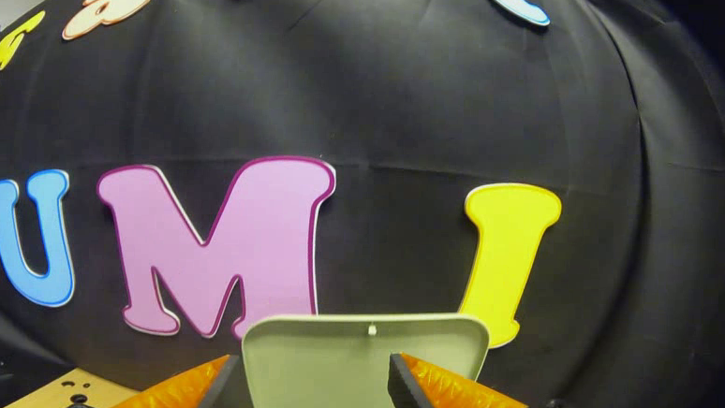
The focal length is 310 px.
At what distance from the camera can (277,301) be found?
366 mm

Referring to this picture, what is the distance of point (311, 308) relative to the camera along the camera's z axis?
37.0 cm

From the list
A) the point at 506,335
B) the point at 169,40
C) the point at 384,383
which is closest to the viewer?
the point at 384,383

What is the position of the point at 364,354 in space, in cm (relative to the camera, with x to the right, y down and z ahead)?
(0.5, 12.0, 19.0)

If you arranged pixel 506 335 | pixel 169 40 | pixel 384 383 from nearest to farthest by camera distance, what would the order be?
pixel 384 383 < pixel 169 40 < pixel 506 335

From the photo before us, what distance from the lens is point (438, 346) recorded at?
0.629 ft

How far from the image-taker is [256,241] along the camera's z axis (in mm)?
350

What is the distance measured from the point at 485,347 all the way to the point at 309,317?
136 millimetres

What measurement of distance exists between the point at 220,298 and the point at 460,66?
0.483m

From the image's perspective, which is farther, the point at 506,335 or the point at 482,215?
the point at 506,335

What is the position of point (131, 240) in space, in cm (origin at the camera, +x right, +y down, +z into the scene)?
(-32.7, 5.3, 33.5)

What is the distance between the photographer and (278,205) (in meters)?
0.346

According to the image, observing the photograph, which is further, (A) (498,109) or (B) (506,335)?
(B) (506,335)

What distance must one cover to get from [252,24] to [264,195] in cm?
27.4

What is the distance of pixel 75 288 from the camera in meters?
0.329

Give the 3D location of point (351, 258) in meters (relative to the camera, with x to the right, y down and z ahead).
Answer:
(-0.012, 0.076, 0.363)

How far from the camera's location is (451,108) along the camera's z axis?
350 mm

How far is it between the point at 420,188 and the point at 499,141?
0.437ft

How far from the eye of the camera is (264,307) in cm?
36.6

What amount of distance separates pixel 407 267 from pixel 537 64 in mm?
401

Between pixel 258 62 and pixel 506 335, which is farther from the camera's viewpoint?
pixel 506 335

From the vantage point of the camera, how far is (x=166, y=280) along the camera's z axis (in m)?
0.350

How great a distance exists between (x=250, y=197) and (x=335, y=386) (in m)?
0.255
